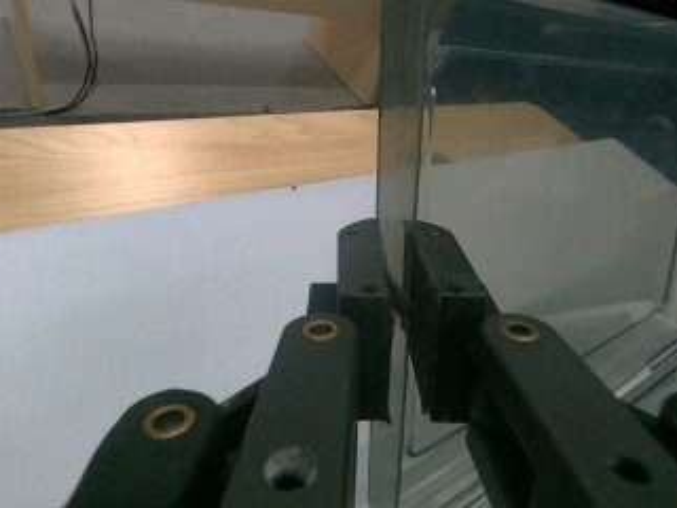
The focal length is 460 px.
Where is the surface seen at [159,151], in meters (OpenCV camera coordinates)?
(-0.111, -0.064, 0.286)

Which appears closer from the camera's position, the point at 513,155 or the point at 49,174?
the point at 513,155

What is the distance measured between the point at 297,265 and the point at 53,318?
103mm

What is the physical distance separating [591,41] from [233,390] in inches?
7.31

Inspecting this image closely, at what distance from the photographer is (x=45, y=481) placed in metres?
0.14

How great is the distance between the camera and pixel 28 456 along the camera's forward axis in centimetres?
13.9

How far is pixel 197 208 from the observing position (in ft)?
0.76

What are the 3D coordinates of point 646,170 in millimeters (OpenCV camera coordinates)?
(136, -37, 199)

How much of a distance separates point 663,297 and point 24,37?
60.40 inches

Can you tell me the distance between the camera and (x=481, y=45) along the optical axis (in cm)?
13.6

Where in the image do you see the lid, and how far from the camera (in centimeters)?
(551, 212), 18.0 centimeters

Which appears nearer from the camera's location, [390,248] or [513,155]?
[390,248]

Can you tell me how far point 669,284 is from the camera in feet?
0.76

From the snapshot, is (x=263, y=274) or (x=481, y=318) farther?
(x=263, y=274)

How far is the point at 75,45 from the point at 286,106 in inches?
29.07

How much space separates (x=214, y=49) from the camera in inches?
71.74

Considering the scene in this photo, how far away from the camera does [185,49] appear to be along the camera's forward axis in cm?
175.8

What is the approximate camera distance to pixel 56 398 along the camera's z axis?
0.15m
